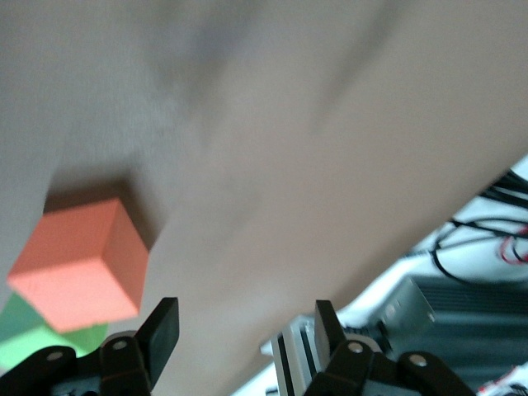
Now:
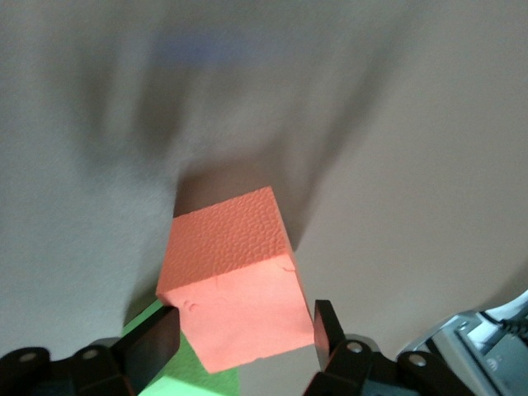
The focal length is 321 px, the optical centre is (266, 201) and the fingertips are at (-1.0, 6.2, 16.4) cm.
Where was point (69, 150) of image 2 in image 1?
out of view
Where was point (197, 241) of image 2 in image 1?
[50, 238]
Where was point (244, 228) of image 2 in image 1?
[84, 232]
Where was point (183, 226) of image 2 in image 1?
[46, 223]
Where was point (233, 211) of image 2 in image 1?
[84, 216]
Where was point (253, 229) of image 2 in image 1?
[89, 234]
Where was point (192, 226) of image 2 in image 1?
[52, 225]
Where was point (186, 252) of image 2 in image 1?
[39, 246]
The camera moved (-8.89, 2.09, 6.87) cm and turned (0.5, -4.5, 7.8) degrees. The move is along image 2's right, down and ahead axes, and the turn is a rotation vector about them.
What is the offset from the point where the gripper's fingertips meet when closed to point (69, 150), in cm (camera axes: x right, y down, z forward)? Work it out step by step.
In image 1: out of view, so can't triangulate
Depth ~ 14.7 cm
Right of the camera = (x - centre x) * depth / focal length = (69 - 266) * 14.7 / 321 = -9.0 cm
Down from the camera = (y - centre y) * depth / focal length = (150 - 201) * 14.7 / 321 = -2.3 cm
Offset = (right, down, depth) - fingertips = (-9.0, -2.3, 14.7) - (-1.0, 6.2, 16.4) = (-8.0, -8.5, -1.7) cm
Between the fingers? no
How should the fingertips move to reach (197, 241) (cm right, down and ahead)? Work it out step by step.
In image 1: (50, 238)
Lens distortion: small
Without the rotation = (50, 238) rotated by (-0.5, 4.5, -7.8) degrees = (91, 265)
Disparity in x = 91 - 197 = -106 px
Pixels from centre = 91 - 266 = -175 px
Depth = (focal length * move right - pixels from centre * move ahead) / disparity = (321 * (-8.89) - (-175) * 6.87) / (-106) = (-2853.69 - (-1202.25)) / (-106) = -1651.44 / (-106) = 15.6 cm
Right of the camera = (x - centre x) * depth / focal length = (197 - 266) * 15.6 / 321 = -3.4 cm
Down from the camera = (y - centre y) * depth / focal length = (241 - 201) * 15.6 / 321 = 1.9 cm
Offset = (right, down, depth) - fingertips = (-3.4, 1.9, 15.6) - (-1.0, 6.2, 16.4) = (-2.4, -4.3, -0.8) cm
Between the fingers? no
